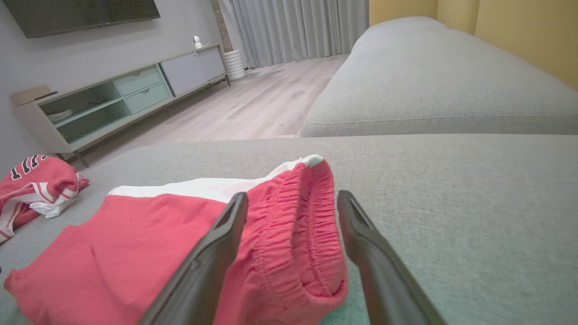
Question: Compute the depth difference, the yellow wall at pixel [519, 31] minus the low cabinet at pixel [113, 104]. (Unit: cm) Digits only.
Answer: -114

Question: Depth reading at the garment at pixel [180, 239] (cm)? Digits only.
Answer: 19

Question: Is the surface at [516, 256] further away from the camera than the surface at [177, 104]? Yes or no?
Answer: no

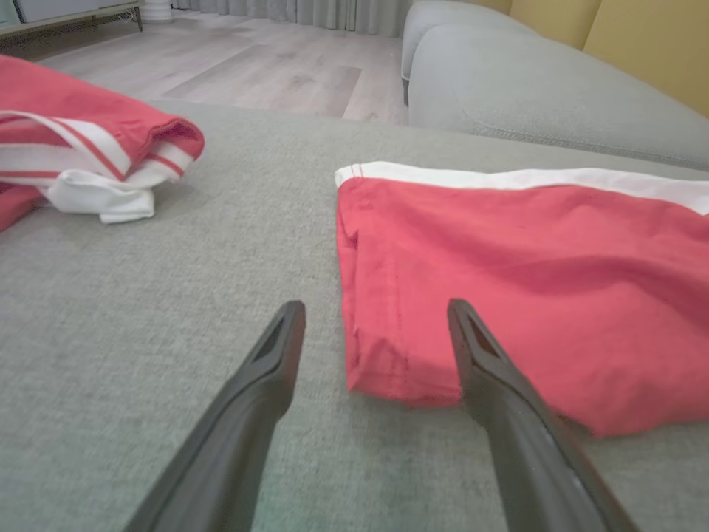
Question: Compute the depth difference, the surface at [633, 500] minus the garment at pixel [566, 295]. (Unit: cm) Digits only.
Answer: -4

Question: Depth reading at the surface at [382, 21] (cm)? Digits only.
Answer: 312

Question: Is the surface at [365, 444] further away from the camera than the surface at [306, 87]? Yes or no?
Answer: no

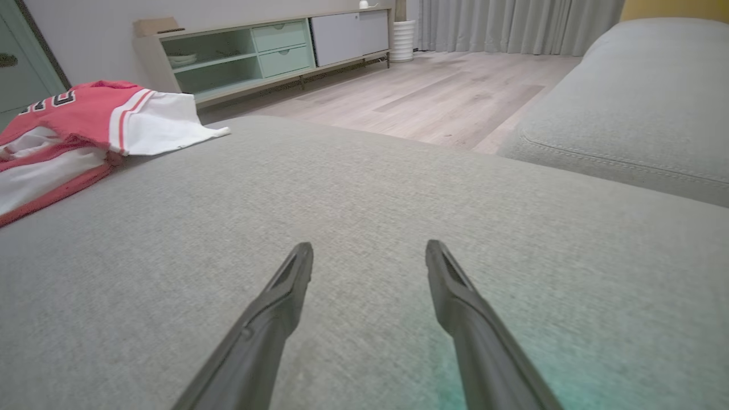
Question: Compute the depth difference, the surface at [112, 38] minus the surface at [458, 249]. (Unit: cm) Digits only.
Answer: 133

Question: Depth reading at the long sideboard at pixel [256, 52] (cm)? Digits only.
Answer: 176

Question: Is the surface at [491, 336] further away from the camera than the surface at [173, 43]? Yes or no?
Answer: no

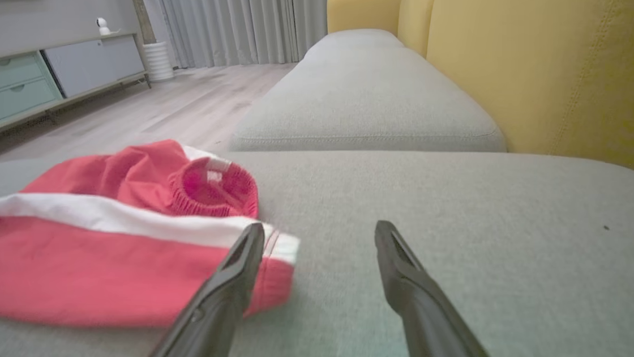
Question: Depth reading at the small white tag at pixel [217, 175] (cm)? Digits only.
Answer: 23

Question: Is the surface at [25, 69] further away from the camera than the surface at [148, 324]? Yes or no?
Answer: yes

